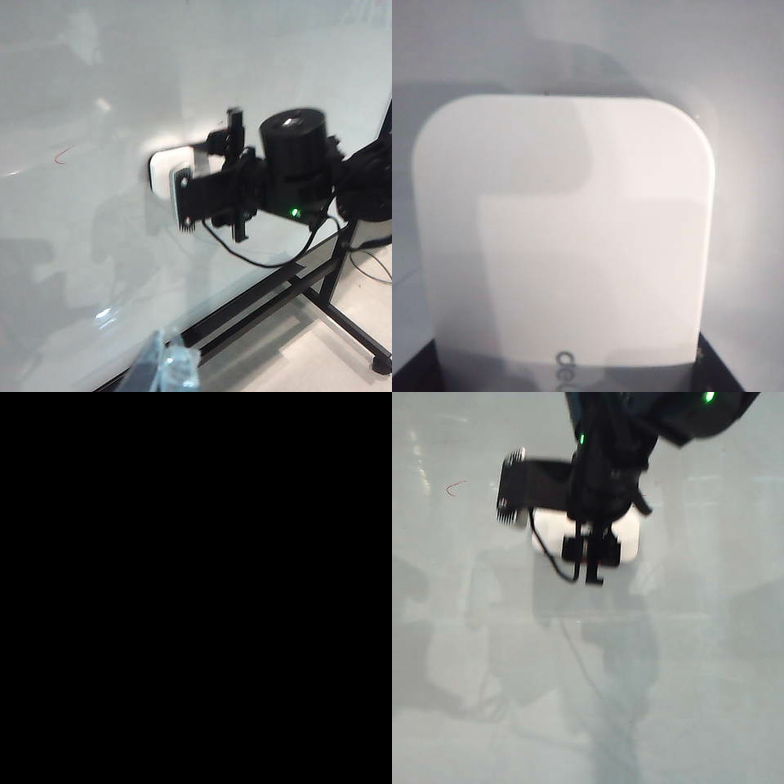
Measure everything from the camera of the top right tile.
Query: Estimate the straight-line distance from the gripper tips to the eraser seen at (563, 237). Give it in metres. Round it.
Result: 0.03 metres.
